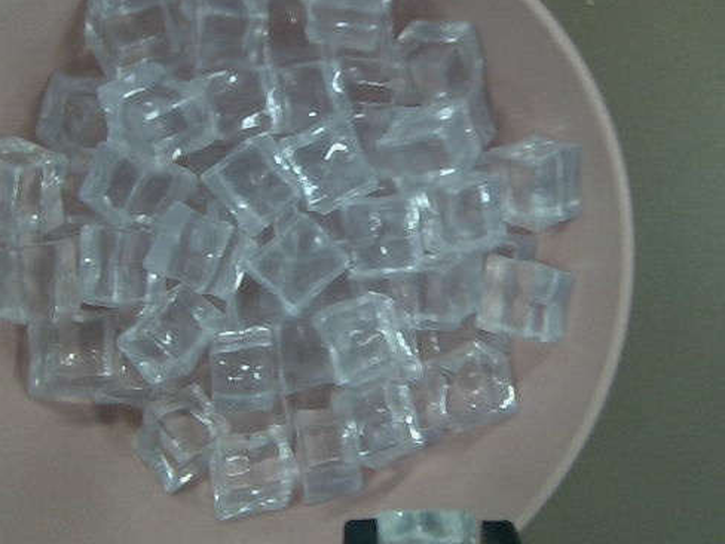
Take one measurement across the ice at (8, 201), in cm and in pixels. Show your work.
True size ~ 3.0 cm
Edge pixels: (8, 241), (10, 138)
Size in the image = sqrt((10 - 8)**2 + (241 - 138)**2) = 103 px
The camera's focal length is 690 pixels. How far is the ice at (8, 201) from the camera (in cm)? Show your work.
Depth = focal length * true size / size in the image = 690 * 3.0 / 103 = 20.1 cm
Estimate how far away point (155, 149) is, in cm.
20.7
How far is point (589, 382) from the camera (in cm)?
20.0
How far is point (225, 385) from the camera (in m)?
0.224
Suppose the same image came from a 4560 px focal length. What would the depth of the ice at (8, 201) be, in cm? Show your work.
Depth = focal length * true size / size in the image = 4560 * 3.0 / 103 = 132.8 cm
